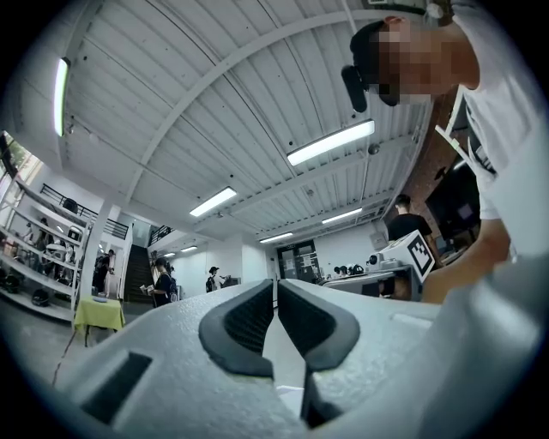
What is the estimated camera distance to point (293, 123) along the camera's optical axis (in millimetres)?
1540

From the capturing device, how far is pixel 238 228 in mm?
4178

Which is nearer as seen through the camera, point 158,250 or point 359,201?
point 359,201

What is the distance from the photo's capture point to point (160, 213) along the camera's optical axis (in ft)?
9.216

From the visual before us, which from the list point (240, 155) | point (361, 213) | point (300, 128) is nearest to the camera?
point (300, 128)

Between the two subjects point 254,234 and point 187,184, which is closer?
point 187,184

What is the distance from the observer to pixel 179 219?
3280 millimetres

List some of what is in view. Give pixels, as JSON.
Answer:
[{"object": "staircase", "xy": [138, 273]}]

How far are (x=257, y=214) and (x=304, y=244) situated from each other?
2382mm

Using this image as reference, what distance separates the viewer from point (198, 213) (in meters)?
2.341

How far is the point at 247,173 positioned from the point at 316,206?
2205 mm

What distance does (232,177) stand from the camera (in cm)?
224.8

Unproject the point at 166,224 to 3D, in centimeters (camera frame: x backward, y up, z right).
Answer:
(-292.0, -19.5, -291.0)

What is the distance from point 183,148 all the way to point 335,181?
3004mm

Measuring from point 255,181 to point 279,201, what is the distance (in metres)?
0.975

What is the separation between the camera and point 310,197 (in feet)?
10.474

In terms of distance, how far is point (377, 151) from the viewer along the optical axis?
148.3 cm

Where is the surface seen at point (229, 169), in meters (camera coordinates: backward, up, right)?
(-2.093, 0.823, -0.774)
